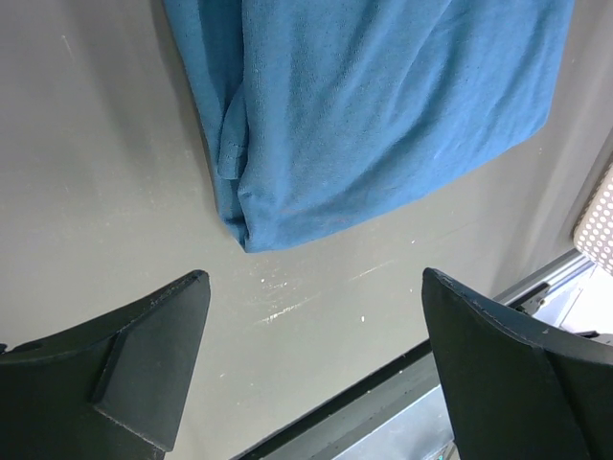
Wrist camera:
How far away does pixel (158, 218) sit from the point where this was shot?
~19.1 cm
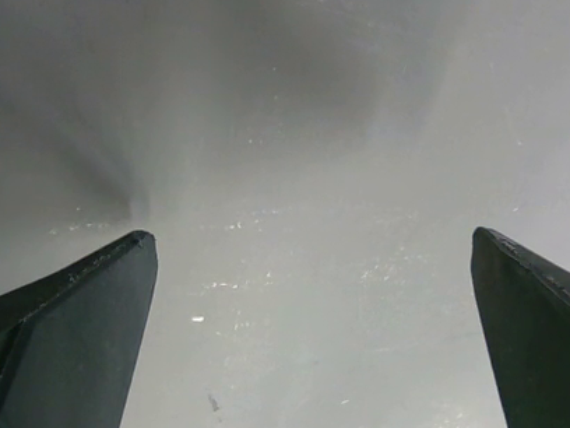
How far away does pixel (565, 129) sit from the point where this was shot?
~19.5 cm
